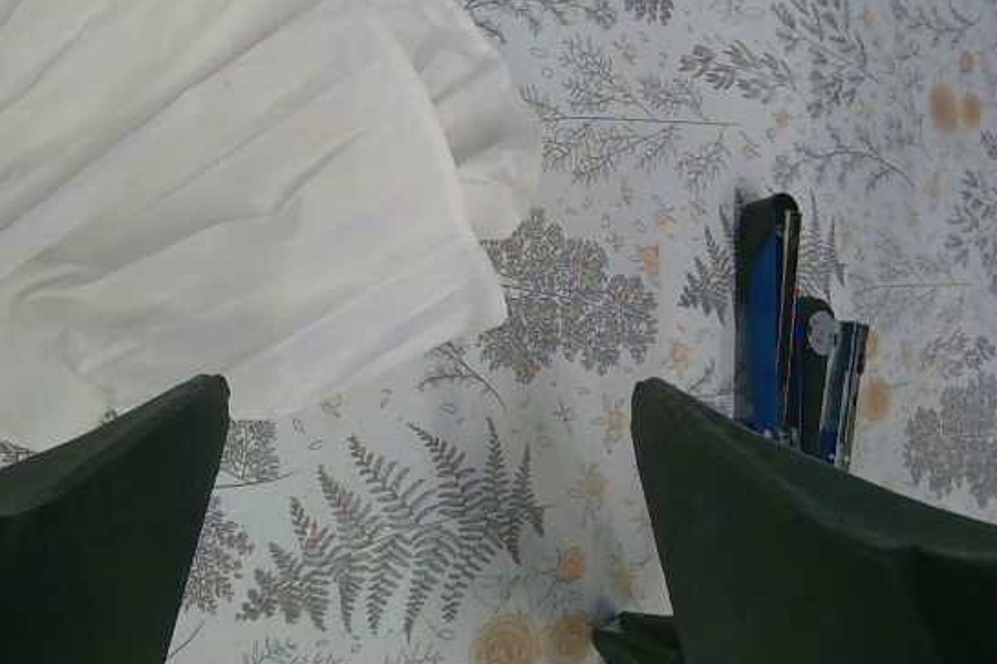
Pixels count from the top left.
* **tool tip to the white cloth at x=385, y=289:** 0.162 m
